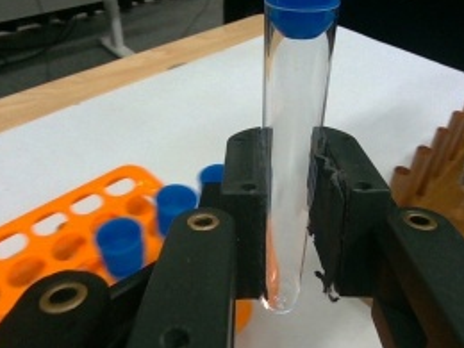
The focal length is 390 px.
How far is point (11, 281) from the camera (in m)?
0.19
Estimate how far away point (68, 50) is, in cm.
184.4
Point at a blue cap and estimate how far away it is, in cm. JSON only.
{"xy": [118, 234], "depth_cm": 13.1}
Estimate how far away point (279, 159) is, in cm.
7.9
